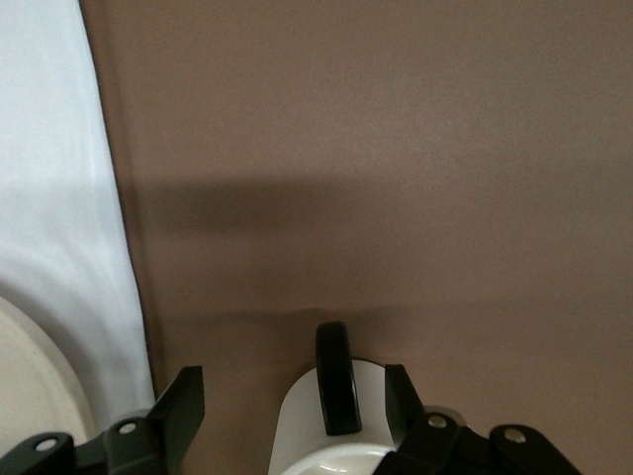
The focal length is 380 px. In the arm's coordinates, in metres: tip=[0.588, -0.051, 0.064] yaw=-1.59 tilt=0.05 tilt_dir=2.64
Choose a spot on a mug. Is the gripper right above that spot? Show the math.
Mug: pixel (302, 430)
Spot straight below the gripper: (303, 315)
Offset right in the image ≈ 0.002 m
Offset up in the image ≈ -0.035 m
Image right, in the arm's axes = (cos(yaw), sin(yaw)) = (cos(-1.59), sin(-1.59)) = (-0.019, -1.000)
Image up, in the arm's axes = (-sin(yaw), cos(yaw)) = (1.000, -0.019)
Move = offset right × image right + offset up × image up = 0.002 × (-0.019, -1.000) + (-0.035) × (1.000, -0.019) = (-0.035, -0.001) m
New position = tip + move = (0.588, -0.051) + (-0.035, -0.001) = (0.553, -0.052) m
Distance to move = √((-0.035)² + (-0.001)²) = 0.035 m
Lined up (within 0.02 m)? 0.035 ≥ 0.02, so no
